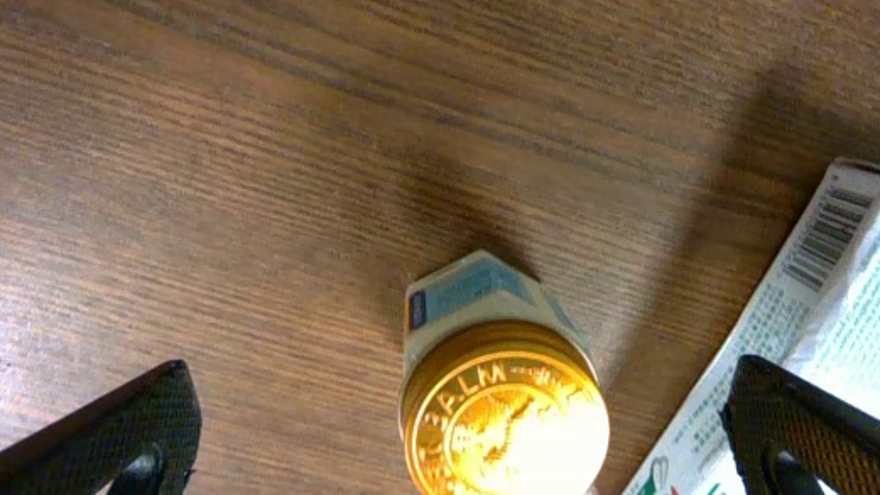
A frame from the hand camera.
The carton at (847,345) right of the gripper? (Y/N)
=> Y
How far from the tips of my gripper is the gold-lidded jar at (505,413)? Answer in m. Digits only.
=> 0.01
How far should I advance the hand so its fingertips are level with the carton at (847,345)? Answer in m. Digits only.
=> 0.03
